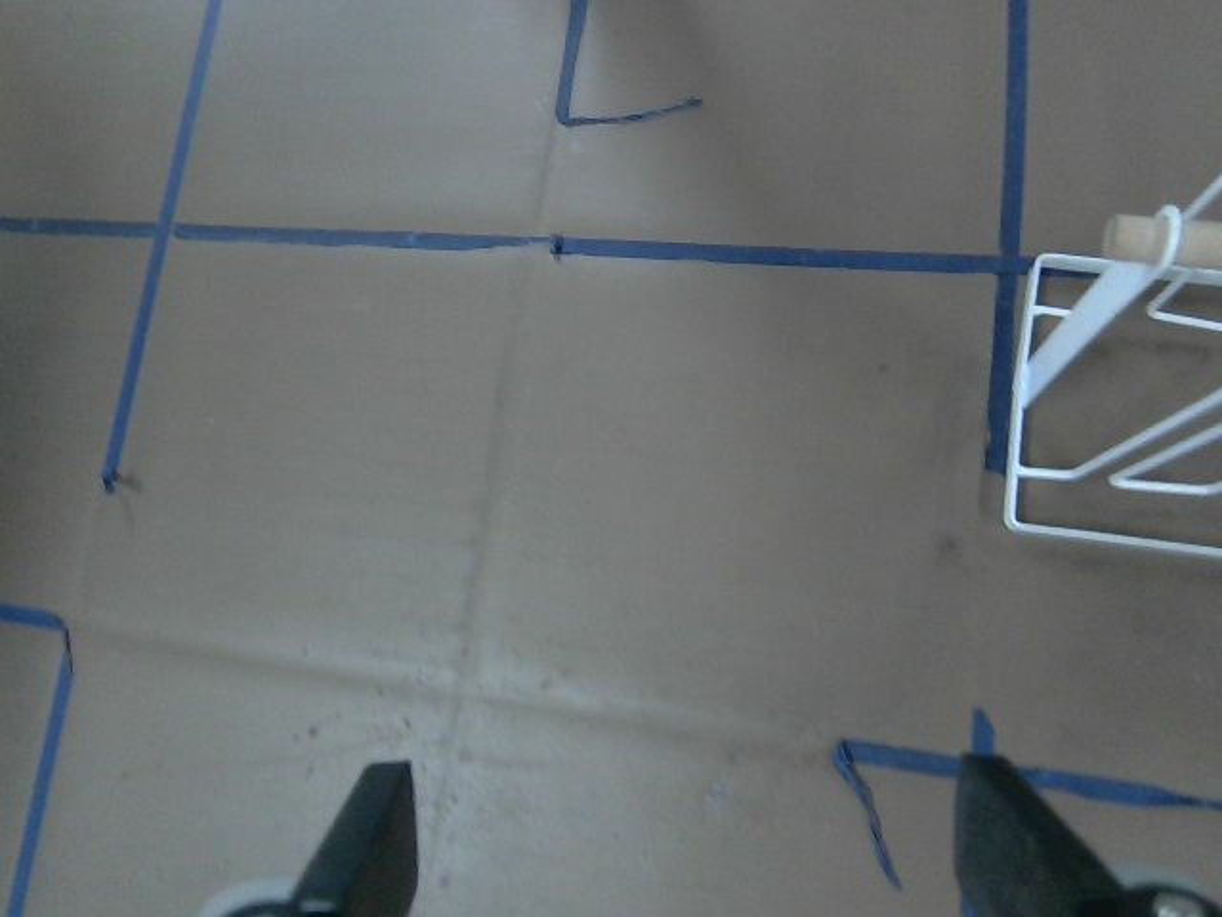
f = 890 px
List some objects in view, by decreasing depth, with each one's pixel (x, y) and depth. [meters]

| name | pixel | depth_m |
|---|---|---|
| white wire rack | [1051, 339] | 0.364 |
| wooden rolling pin | [1125, 237] | 0.259 |

